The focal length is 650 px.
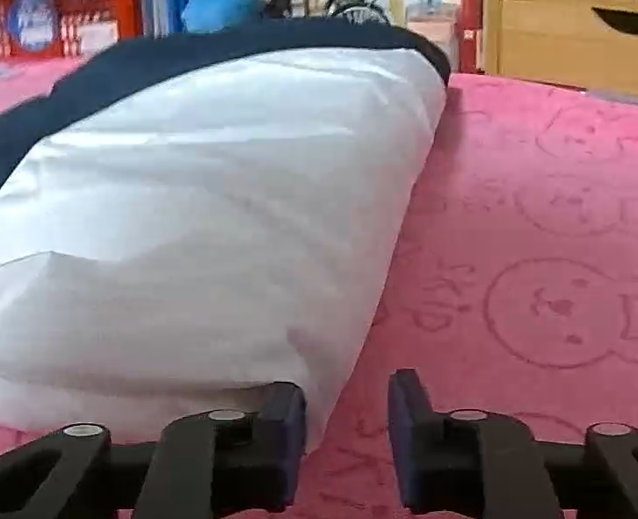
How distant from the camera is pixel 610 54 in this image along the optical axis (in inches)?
18.37

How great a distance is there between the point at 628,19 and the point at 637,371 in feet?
1.17

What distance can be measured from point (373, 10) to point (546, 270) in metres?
0.40

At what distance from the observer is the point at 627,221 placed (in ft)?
0.99

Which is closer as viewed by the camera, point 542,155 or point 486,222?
point 486,222

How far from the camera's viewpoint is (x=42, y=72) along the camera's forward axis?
673 mm

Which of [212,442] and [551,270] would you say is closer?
[212,442]

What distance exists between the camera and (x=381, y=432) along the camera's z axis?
19.5 cm

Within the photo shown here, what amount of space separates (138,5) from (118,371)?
22.55 inches

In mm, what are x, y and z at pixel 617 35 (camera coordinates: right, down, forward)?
(234, -175, 457)

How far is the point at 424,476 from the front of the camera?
8.9 cm

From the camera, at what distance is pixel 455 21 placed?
53.0 cm

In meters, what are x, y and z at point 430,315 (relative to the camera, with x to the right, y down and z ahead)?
(0.042, 0.021, 0.248)

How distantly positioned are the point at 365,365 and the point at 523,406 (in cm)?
5.6

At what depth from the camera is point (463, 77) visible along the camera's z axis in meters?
0.52

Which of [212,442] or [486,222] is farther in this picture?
[486,222]

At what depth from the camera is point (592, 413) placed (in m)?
0.19

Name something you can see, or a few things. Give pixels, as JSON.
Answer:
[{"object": "white-and-navy garment", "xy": [196, 222]}]
